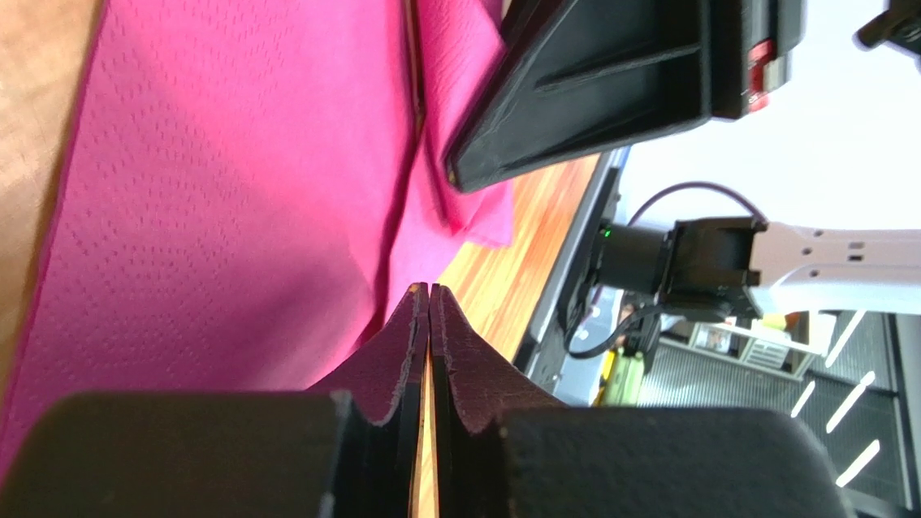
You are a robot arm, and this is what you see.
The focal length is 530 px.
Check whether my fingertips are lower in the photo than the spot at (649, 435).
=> No.
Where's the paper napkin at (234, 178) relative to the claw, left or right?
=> I'd say left.
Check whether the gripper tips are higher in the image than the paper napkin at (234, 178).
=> No.
